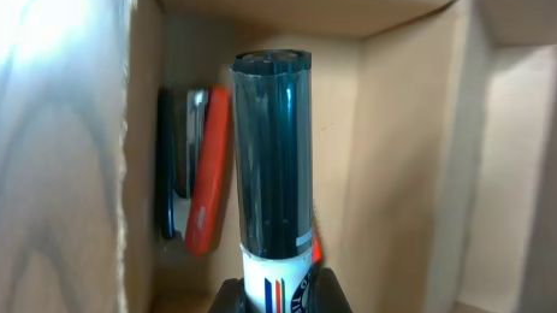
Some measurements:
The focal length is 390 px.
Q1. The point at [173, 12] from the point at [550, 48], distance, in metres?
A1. 0.272 metres.

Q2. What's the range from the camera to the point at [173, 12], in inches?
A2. 9.4 inches.

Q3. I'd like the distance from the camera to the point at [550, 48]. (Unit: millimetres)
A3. 294 millimetres.

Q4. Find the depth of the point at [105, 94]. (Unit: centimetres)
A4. 24.3 centimetres.

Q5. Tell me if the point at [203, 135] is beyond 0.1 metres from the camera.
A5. Yes.

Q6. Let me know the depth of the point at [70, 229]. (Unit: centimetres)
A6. 25.0 centimetres.

